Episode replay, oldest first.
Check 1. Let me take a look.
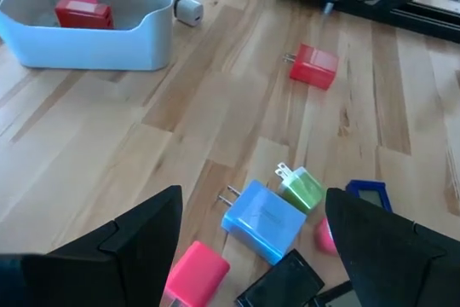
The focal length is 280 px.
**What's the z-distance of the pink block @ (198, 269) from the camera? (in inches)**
7.5 inches.

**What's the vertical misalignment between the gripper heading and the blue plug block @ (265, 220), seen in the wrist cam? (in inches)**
Down by 2.8 inches.

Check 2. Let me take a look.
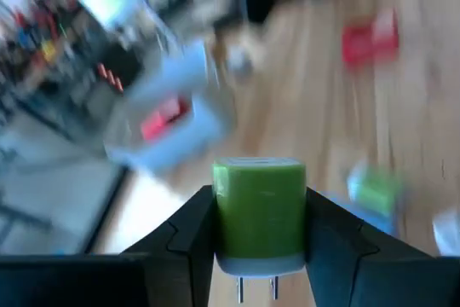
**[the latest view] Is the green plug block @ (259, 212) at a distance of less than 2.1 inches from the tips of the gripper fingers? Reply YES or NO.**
YES.

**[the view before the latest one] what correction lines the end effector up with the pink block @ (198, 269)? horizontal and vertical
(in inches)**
Left by 1.3 inches and down by 3.3 inches.

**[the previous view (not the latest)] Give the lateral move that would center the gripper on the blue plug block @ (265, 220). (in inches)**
Right by 0.7 inches.

